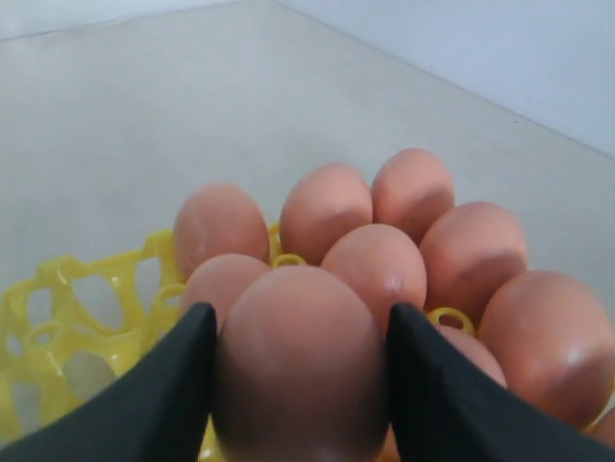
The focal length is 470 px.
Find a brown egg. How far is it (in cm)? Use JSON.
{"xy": [328, 204], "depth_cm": 20.4}
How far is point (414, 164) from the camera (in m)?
0.226
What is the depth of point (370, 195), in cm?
22.0
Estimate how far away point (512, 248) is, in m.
0.188
